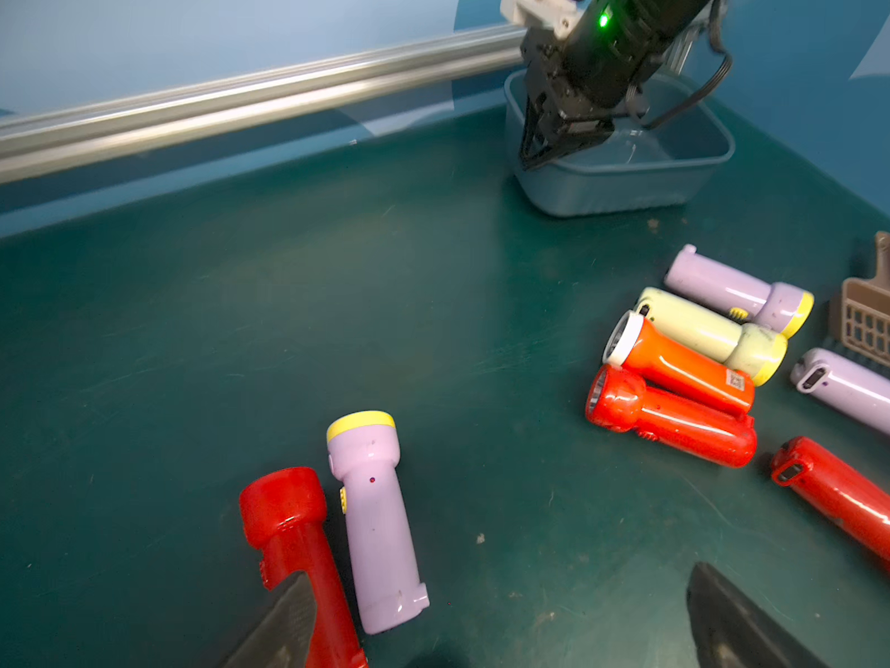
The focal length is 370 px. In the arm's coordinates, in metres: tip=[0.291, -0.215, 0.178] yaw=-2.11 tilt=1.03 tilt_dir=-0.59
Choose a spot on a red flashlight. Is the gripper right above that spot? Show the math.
Red flashlight: pixel (625, 406)
Spot straight below the gripper: (476, 582)
Gap right in the image ≈ 0.102 m
Gap up in the image ≈ 0.101 m
Image right, in the arm's axes = (cos(yaw), sin(yaw)) = (cos(-2.11), sin(-2.11)) = (-0.513, -0.858)
Image up, in the arm's axes = (-sin(yaw), cos(yaw)) = (0.858, -0.513)
Move = gap right · image right + gap up · image up = 0.102 · (-0.513, -0.858) + 0.101 · (0.858, -0.513) = (0.034, -0.139) m
Goal = tip + move = (0.291, -0.215) + (0.034, -0.139) = (0.325, -0.354) m
Distance to move = √(0.034² + (-0.139)²) = 0.143 m
Lined up (within 0.02 m)? 0.143 ≥ 0.02, so no
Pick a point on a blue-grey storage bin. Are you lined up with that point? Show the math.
Blue-grey storage bin: pixel (588, 183)
Spot straight below the gripper: (476, 582)
Gap right in the image ≈ 0.095 m
Gap up in the image ≈ 0.306 m
Image right, in the arm's axes = (cos(yaw), sin(yaw)) = (cos(-2.11), sin(-2.11)) = (-0.513, -0.858)
Image up, in the arm's axes = (-sin(yaw), cos(yaw)) = (0.858, -0.513)
Move = gap right · image right + gap up · image up = 0.095 · (-0.513, -0.858) + 0.306 · (0.858, -0.513) = (0.214, -0.238) m
Goal = tip + move = (0.291, -0.215) + (0.214, -0.238) = (0.505, -0.453) m
Distance to move = √(0.214² + (-0.238)²) = 0.320 m
Lined up (within 0.02 m)? 0.320 ≥ 0.02, so no
